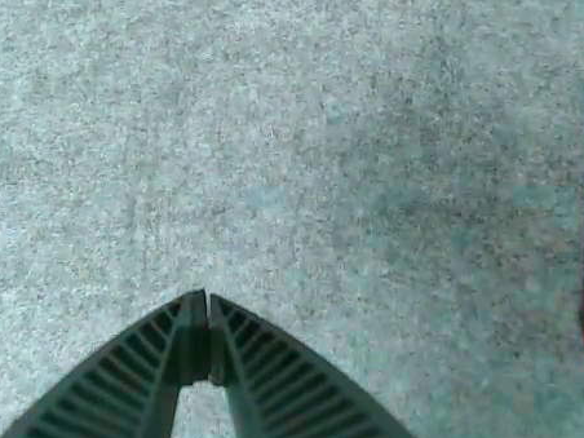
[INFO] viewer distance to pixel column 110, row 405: 93 millimetres
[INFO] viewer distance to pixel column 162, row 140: 288 millimetres
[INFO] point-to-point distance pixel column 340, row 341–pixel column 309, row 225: 57 millimetres
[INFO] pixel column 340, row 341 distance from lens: 278 millimetres
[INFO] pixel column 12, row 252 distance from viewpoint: 281 millimetres
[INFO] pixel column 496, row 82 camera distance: 293 millimetres
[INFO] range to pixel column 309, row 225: 284 millimetres
